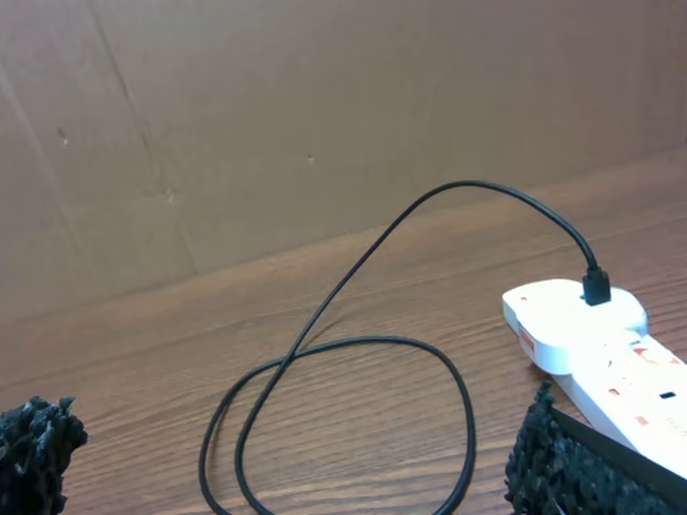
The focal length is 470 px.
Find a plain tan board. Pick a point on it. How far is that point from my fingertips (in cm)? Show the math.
Where the fingertips would meet: pixel (295, 425), depth ≈ 9.5 cm
Plain tan board: pixel (321, 106), depth ≈ 57.1 cm
Forward = object depth - fingertip depth = 57.1 - 9.5 = 47.6 cm
Right of the fingertips ≈ 3.1 cm
Down from the fingertips ≈ -21.7 cm
Total distance = √(forward² + right² + down²) = √(47.6² + 3.1² + (-21.7)²) = 52.4 cm
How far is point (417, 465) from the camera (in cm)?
29.1
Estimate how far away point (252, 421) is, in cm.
36.6
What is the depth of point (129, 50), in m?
0.545
